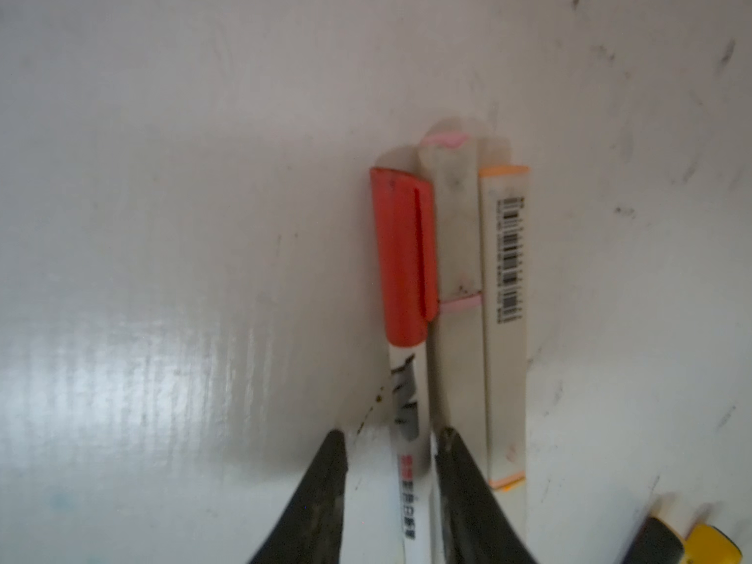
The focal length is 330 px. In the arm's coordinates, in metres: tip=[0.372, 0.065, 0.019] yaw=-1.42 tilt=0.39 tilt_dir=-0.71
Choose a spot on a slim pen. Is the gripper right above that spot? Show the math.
Slim pen: pixel (402, 382)
Going straight down, the gripper lands at: (388, 447)
Error right in the picture ≈ 0.003 m
Error up in the picture ≈ 0.021 m
Picture right, in the arm's axes = (cos(yaw), sin(yaw)) = (cos(-1.42), sin(-1.42)) = (0.150, -0.989)
Picture up, in the arm's axes = (-sin(yaw), cos(yaw)) = (0.989, 0.150)
Move = error right · picture right + error up · picture up = 0.003 · (0.150, -0.989) + 0.021 · (0.989, 0.150) = (0.021, 0.000) m
Goal = tip + move = (0.372, 0.065) + (0.021, 0.000) = (0.393, 0.065) m
Length of the move = √(0.021² + 0.000²) = 0.021 m
Lined up (within 0.02 m)? 0.021 ≥ 0.02, so no
